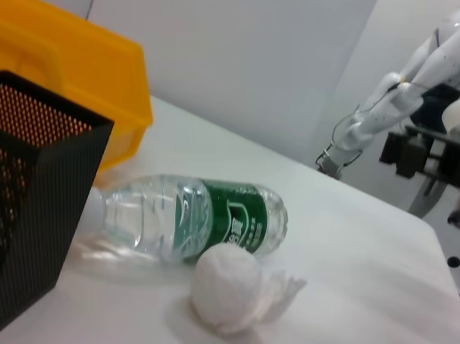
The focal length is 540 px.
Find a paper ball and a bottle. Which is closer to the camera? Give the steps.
Paper ball: pixel (229, 285), depth ≈ 32.9 cm
Bottle: pixel (198, 215), depth ≈ 38.3 cm
Compare the depths: 32.9 < 38.3
Answer: paper ball
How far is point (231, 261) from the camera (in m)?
0.338
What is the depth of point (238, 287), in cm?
32.9
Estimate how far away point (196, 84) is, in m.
0.863
